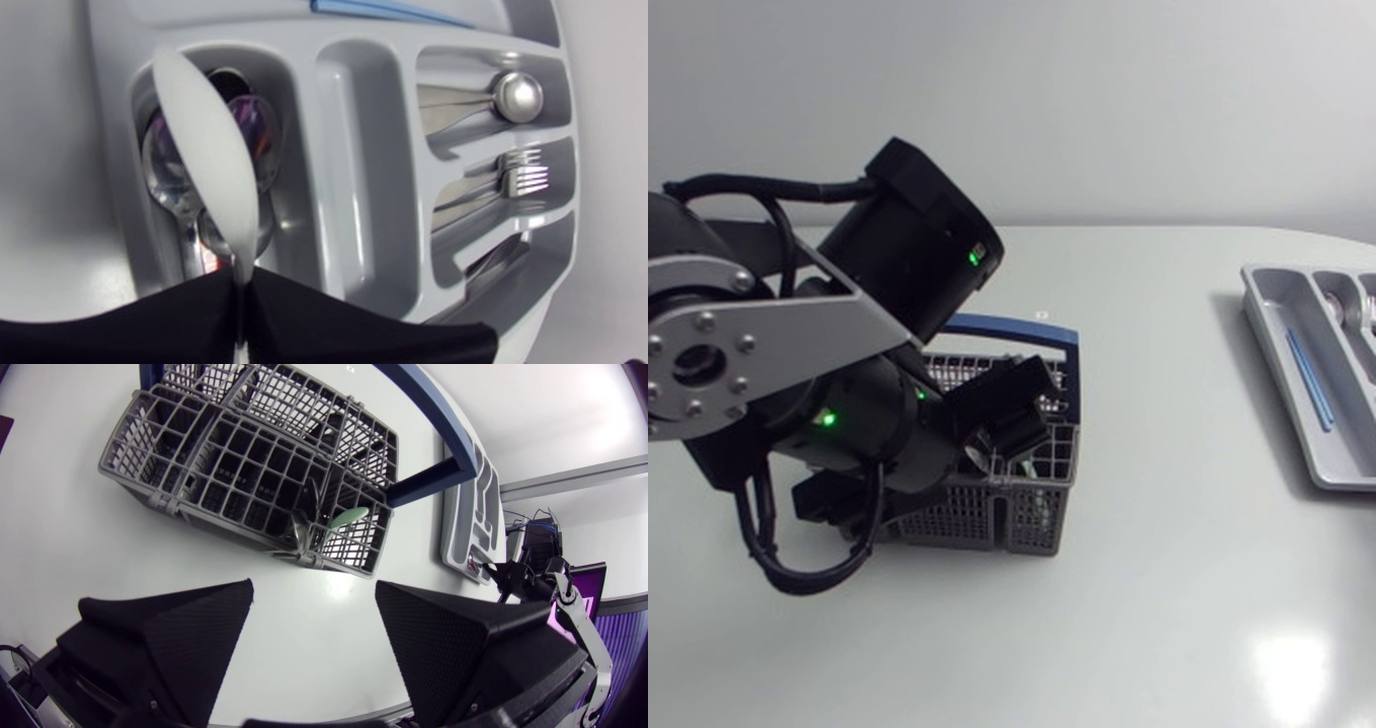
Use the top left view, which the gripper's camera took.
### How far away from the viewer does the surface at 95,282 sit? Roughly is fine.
12 cm.

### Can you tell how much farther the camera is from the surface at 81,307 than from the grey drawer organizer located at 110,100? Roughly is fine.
2 cm.

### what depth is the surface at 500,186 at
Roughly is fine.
29 cm.

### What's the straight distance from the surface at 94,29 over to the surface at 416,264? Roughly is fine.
17 cm.

